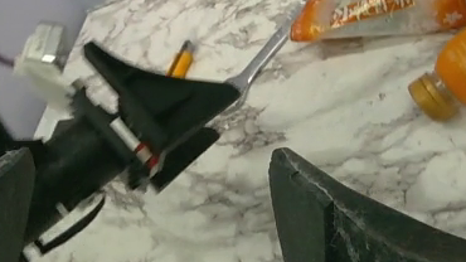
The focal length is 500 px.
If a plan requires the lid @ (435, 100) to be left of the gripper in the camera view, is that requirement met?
no
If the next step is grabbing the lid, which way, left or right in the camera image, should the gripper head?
right
